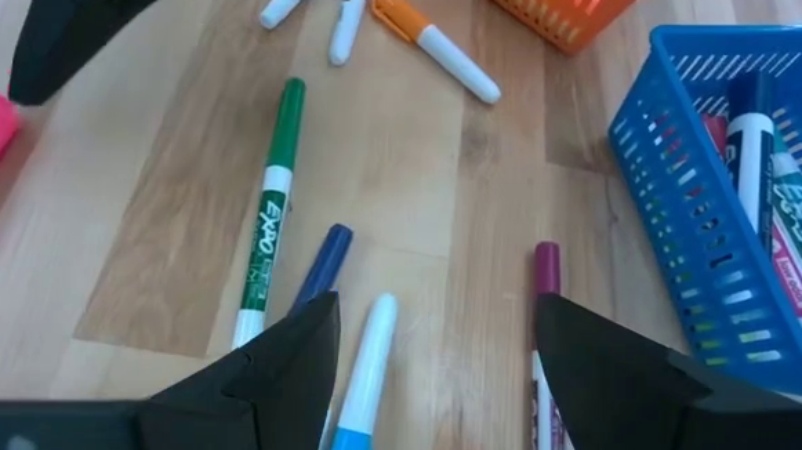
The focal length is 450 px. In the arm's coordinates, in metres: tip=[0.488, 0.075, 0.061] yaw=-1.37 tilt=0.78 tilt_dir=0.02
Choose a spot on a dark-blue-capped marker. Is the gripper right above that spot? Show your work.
Dark-blue-capped marker: pixel (750, 89)
Going straight down, the gripper lands at: (392, 351)
Offset right in the picture ≈ 0.162 m
Offset up in the picture ≈ 0.117 m
Picture right, in the arm's axes = (cos(yaw), sin(yaw)) = (cos(-1.37), sin(-1.37)) = (0.199, -0.980)
Picture up, in the arm's axes = (-sin(yaw), cos(yaw)) = (0.980, 0.199)
Move = offset right × picture right + offset up × picture up = 0.162 × (0.199, -0.980) + 0.117 × (0.980, 0.199) = (0.147, -0.135) m
New position = tip + move = (0.488, 0.075) + (0.147, -0.135) = (0.635, -0.060) m
Distance to move = √(0.147² + (-0.135)²) = 0.200 m
Lined up (within 0.02 m)? 0.200 ≥ 0.02, so no
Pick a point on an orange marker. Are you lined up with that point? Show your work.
Orange marker: pixel (395, 13)
Going straight down, the gripper lands at: (392, 351)
Offset right in the picture ≈ -0.001 m
Offset up in the picture ≈ 0.167 m
Picture right, in the arm's axes = (cos(yaw), sin(yaw)) = (cos(-1.37), sin(-1.37)) = (0.199, -0.980)
Picture up, in the arm's axes = (-sin(yaw), cos(yaw)) = (0.980, 0.199)
Move = offset right × picture right + offset up × picture up = -0.001 × (0.199, -0.980) + 0.167 × (0.980, 0.199) = (0.163, 0.034) m
New position = tip + move = (0.488, 0.075) + (0.163, 0.034) = (0.651, 0.109) m
Distance to move = √(0.163² + 0.034²) = 0.167 m
Lined up (within 0.02 m)? 0.167 ≥ 0.02, so no
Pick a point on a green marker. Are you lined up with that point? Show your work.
Green marker: pixel (285, 144)
Going straight down, the gripper lands at: (392, 351)
Offset right in the picture ≈ -0.048 m
Offset up in the picture ≈ 0.082 m
Picture right, in the arm's axes = (cos(yaw), sin(yaw)) = (cos(-1.37), sin(-1.37)) = (0.199, -0.980)
Picture up, in the arm's axes = (-sin(yaw), cos(yaw)) = (0.980, 0.199)
Move = offset right × picture right + offset up × picture up = -0.048 × (0.199, -0.980) + 0.082 × (0.980, 0.199) = (0.071, 0.063) m
New position = tip + move = (0.488, 0.075) + (0.071, 0.063) = (0.559, 0.138) m
Distance to move = √(0.071² + 0.063²) = 0.095 m
Lined up (within 0.02 m)? 0.095 ≥ 0.02, so no
